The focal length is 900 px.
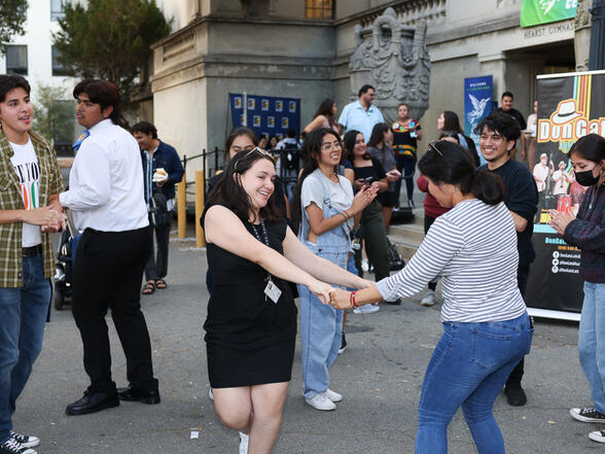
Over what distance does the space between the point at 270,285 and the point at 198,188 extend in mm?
11985

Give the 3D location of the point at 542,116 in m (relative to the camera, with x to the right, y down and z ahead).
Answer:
(2.26, -1.04, 8.42)

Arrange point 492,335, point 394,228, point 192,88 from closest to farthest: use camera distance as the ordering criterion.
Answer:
point 492,335
point 394,228
point 192,88

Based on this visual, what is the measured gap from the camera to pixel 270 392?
4.30m

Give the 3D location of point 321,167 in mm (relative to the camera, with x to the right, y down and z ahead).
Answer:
(139, -433, 6542)

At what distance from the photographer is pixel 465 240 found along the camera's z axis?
3.84 meters

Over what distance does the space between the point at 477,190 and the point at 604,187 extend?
1.66 m

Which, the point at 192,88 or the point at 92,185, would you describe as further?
the point at 192,88

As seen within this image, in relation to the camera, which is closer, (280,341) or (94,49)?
(280,341)

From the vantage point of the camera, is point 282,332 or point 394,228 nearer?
point 282,332

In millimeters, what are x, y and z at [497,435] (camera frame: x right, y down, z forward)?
(885, 947, 4091)

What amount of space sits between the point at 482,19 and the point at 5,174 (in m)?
15.3

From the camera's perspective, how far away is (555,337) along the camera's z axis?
26.5ft

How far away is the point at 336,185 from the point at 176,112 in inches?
889

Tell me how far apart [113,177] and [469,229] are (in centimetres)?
267

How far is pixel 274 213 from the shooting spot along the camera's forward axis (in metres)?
4.55

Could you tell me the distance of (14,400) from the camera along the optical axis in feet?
17.4

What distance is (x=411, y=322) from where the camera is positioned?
8.78 meters

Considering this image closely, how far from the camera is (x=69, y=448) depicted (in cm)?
529

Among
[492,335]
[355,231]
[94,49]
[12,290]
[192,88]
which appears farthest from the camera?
[94,49]

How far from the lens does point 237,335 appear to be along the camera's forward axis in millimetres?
4273

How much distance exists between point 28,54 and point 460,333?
66021mm

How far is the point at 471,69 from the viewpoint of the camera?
19360 mm
